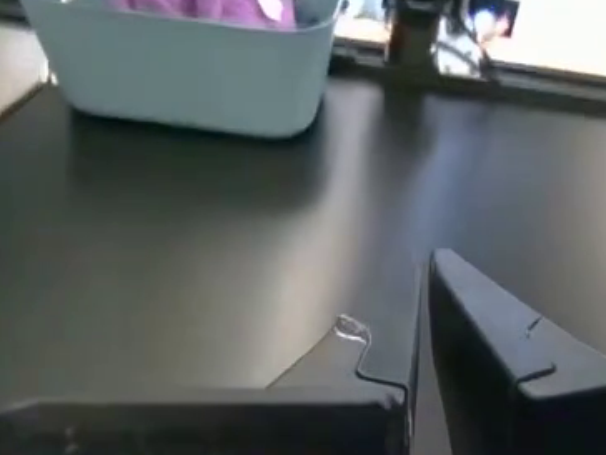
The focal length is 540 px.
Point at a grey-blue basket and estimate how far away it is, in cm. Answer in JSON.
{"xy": [202, 74], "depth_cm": 45.6}
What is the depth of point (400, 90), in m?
0.645
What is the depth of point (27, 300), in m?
0.344
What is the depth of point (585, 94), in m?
0.668
